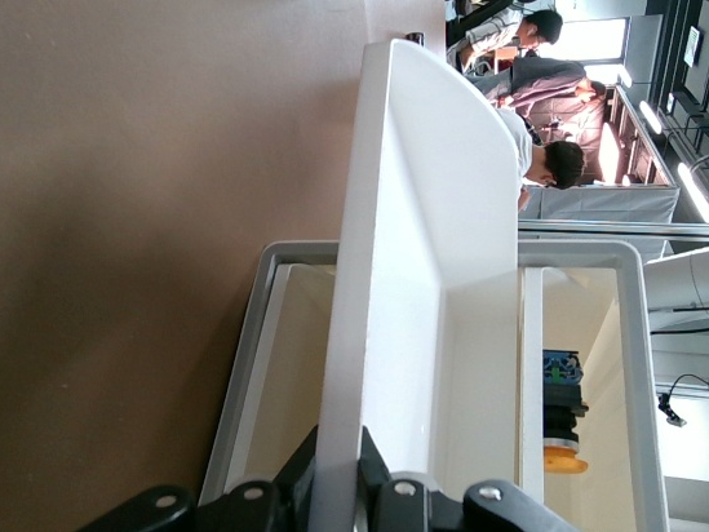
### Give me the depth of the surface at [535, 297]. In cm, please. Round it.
35 centimeters

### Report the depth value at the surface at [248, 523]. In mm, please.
104 millimeters

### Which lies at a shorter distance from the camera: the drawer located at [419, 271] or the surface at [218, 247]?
The drawer located at [419, 271]

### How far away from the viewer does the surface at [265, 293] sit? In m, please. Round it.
0.40 meters

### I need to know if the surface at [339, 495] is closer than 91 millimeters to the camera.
No

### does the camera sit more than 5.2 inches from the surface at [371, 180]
Yes

